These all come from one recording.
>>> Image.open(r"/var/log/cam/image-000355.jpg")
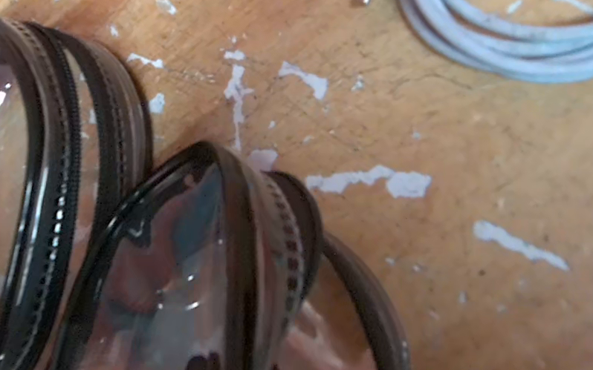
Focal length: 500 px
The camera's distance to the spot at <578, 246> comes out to 11.2 cm.
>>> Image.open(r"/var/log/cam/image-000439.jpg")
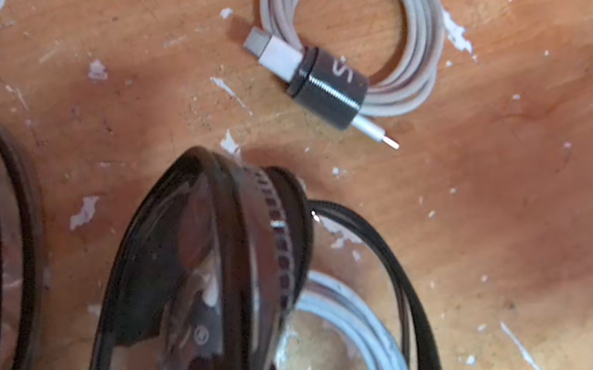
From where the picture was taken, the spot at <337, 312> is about 16.8 cm away.
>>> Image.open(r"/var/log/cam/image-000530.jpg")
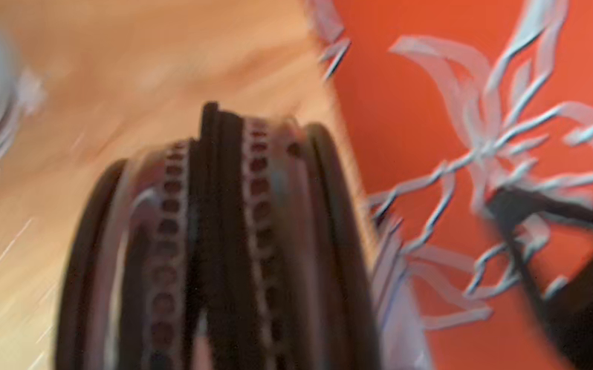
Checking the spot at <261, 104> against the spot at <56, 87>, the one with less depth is the spot at <56, 87>.
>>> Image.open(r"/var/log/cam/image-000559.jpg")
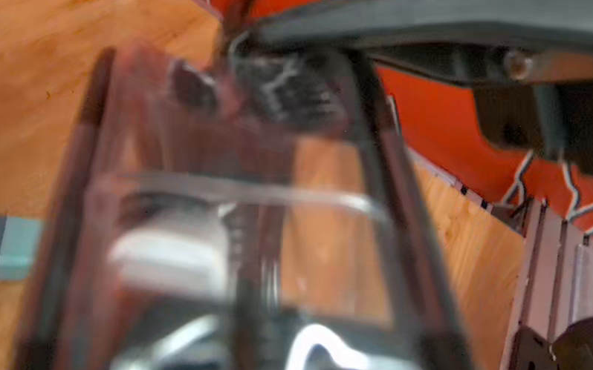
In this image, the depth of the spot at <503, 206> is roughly 74.0 cm.
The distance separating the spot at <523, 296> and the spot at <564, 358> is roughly 16.4 cm.
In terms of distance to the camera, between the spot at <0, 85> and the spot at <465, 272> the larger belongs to the spot at <465, 272>.
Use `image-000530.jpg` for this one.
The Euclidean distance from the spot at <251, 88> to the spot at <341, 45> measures 25.7 cm.
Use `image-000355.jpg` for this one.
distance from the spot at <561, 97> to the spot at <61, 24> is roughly 14.5 cm
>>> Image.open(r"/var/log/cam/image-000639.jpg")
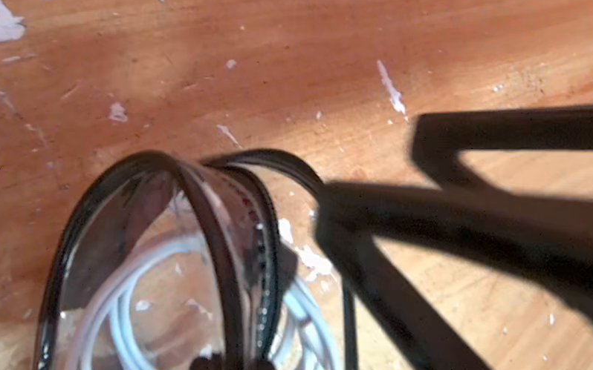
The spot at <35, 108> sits 14.7 cm from the camera.
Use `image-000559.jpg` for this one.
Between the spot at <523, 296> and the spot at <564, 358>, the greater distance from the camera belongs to the spot at <523, 296>.
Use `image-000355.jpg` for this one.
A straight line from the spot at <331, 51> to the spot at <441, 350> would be 7.0 cm long.
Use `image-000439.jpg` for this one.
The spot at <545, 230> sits 20.1 cm from the camera.
